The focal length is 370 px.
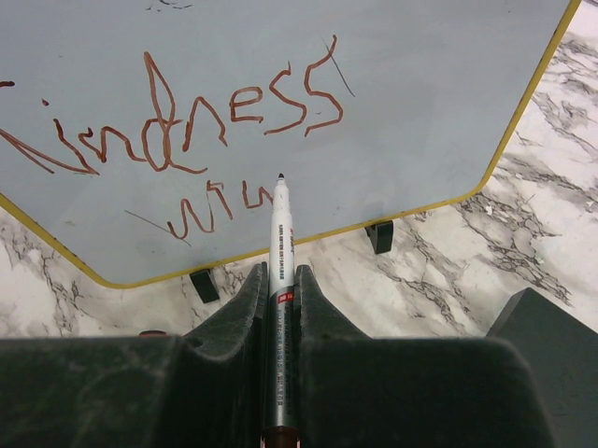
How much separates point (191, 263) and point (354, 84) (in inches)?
6.44

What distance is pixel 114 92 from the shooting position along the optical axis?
0.155 meters

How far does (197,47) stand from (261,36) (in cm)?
2.8

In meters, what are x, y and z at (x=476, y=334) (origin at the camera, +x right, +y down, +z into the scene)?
(0.127, 0.079, 0.265)

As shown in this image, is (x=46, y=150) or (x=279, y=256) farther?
(x=46, y=150)

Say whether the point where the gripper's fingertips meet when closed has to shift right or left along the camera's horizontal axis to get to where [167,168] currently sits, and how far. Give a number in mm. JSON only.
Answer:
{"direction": "left", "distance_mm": 65}

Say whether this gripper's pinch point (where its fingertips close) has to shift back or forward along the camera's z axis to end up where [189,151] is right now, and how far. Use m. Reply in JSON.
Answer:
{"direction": "forward", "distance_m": 0.039}

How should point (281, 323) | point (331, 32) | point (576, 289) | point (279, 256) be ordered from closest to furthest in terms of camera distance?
point (281, 323) → point (279, 256) → point (331, 32) → point (576, 289)

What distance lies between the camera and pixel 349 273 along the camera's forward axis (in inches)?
11.38

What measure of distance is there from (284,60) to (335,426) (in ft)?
0.556

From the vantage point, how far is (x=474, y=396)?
1.22 inches

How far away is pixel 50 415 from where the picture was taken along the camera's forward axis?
0.030m

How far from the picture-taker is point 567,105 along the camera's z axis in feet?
1.155

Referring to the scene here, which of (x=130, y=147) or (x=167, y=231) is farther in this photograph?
(x=167, y=231)

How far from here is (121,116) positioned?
0.164 meters

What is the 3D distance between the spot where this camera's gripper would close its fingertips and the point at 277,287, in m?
0.018

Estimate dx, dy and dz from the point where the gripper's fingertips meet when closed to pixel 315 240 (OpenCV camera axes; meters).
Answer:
(0.017, -0.008, 0.153)

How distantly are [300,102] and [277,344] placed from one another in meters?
0.128

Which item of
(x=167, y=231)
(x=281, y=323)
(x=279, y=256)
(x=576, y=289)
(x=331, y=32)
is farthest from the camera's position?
(x=576, y=289)

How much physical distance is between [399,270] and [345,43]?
178 millimetres

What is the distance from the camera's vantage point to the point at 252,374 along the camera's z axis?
0.252 feet

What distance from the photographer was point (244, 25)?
0.152 metres

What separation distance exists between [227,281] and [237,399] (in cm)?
23.4

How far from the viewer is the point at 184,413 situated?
0.043m

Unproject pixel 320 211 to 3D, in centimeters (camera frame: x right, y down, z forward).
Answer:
(1.3, -1.1, 26.2)

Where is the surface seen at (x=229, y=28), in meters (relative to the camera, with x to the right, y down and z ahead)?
(-0.030, -0.082, 0.150)

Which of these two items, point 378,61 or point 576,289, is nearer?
point 378,61
